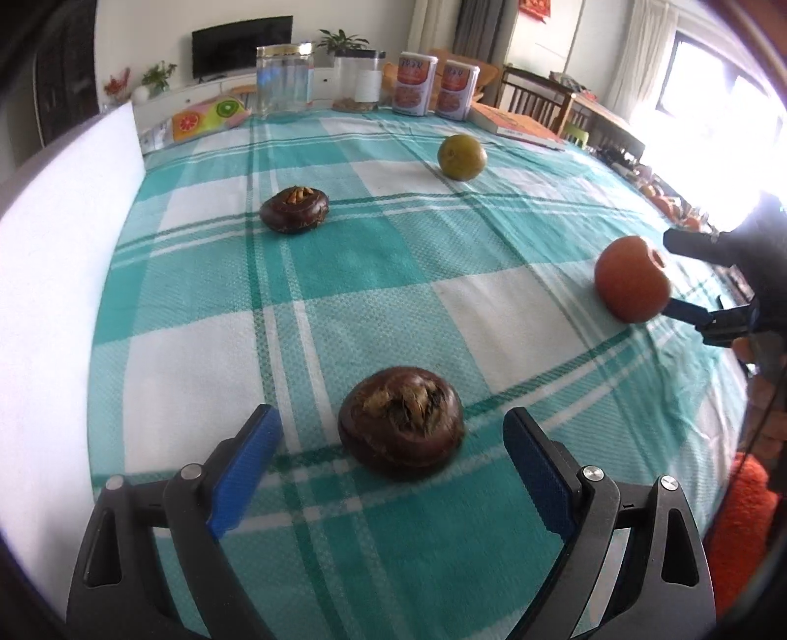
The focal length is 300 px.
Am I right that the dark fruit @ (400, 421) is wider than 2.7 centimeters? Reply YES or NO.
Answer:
YES
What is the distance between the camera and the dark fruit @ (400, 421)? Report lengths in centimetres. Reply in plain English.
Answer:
Measured from the camera, the dark fruit @ (400, 421) is 10 centimeters away.
